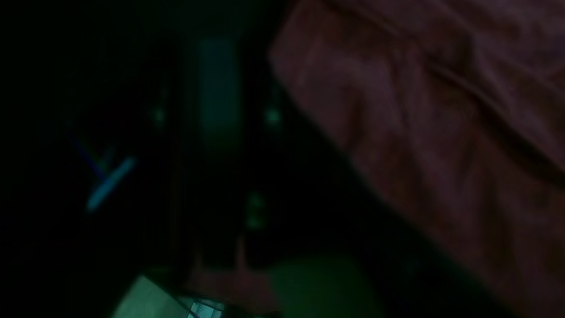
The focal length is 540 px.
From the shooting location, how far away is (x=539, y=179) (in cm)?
26.8

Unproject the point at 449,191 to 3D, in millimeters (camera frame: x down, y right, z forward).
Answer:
(13, 71, 252)

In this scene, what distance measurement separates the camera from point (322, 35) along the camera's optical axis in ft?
0.722

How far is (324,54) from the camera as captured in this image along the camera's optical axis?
0.726ft

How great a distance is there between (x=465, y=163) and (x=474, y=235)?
33 millimetres

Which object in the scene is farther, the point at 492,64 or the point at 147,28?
the point at 492,64

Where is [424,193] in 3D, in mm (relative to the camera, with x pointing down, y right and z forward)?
(14, 59, 247)

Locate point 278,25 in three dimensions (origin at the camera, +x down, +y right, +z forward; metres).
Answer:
(-0.053, -0.002, 0.212)

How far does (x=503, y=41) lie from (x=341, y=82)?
81 millimetres

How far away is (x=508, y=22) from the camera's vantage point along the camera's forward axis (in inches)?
9.95

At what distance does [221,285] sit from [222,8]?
10.7cm

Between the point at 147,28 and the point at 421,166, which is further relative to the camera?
the point at 421,166

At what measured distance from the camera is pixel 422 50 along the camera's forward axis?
0.779ft

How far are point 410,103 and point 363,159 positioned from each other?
0.104 ft

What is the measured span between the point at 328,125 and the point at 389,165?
3.3 centimetres

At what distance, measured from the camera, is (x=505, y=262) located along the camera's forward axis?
26.7cm

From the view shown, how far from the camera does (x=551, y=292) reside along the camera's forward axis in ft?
0.911

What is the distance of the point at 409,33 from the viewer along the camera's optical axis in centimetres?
23.4

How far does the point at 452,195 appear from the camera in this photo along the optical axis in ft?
0.829
